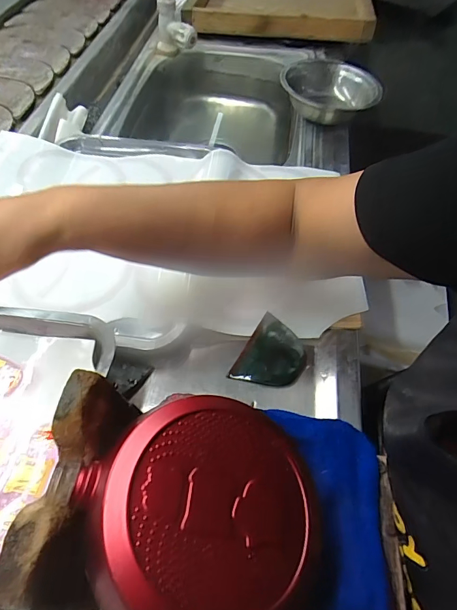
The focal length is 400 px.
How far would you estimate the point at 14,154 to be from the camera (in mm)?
577

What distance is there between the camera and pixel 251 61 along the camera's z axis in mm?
886

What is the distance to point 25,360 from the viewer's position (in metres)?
0.345

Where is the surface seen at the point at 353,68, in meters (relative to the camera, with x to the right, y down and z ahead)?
(0.219, -0.414, 0.698)

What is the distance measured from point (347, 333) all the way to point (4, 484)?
337mm

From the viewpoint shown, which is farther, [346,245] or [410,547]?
[346,245]

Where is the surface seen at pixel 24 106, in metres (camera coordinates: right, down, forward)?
(-0.326, -0.317, 0.636)

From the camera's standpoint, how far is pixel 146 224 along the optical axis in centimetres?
29.8

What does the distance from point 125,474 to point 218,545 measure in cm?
6.2

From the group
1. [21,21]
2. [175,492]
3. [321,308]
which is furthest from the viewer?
[21,21]

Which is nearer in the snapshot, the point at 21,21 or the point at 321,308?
the point at 321,308

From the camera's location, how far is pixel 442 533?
8.82 inches

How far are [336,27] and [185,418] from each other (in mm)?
971

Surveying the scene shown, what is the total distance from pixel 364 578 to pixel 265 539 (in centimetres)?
9.3

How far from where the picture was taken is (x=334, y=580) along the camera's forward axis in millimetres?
257

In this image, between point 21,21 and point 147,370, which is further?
point 21,21

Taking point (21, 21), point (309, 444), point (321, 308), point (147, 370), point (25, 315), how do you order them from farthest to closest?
point (21, 21) → point (321, 308) → point (147, 370) → point (25, 315) → point (309, 444)

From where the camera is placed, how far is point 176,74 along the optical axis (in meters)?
0.822

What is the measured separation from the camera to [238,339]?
0.427 metres

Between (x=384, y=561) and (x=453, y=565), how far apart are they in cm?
6.6

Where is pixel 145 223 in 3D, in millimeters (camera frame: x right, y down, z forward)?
(-62, -61, 298)

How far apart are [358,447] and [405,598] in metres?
0.097

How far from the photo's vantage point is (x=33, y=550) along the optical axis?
19.8 cm
